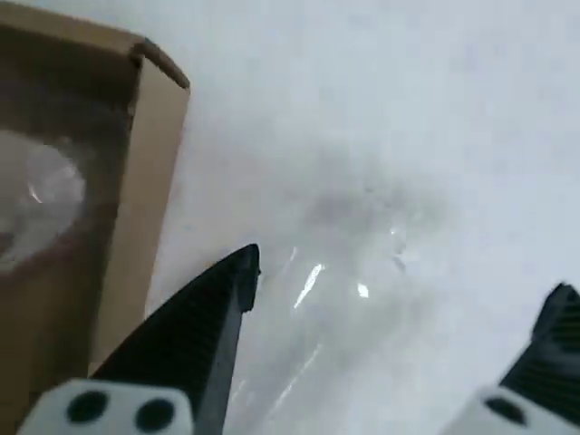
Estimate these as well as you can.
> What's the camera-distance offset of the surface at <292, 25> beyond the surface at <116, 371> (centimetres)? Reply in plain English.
Around 6.5 centimeters, I think.
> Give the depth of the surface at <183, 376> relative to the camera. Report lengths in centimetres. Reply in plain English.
8.5 centimeters or so.
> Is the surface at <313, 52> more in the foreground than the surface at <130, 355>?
No
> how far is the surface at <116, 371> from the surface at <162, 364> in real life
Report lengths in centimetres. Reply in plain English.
It comes to 0.9 centimeters.
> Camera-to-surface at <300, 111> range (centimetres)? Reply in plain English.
It's about 15.2 centimeters away.
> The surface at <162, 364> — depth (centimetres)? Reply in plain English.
Depth: 8.7 centimeters.
